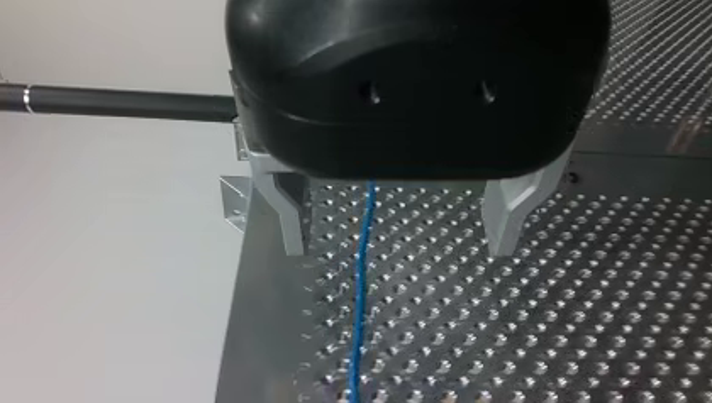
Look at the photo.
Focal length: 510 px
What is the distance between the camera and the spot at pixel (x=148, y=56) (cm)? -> Around 60.3 centimeters
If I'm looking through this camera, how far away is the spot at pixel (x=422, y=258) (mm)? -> Around 379 millimeters
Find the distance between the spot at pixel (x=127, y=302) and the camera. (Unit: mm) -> Around 353 millimeters
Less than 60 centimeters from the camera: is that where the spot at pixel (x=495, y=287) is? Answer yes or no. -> Yes
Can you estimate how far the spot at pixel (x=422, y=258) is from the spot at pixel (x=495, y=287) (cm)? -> Around 5.5 centimeters
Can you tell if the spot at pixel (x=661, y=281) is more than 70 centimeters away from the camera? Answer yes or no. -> No
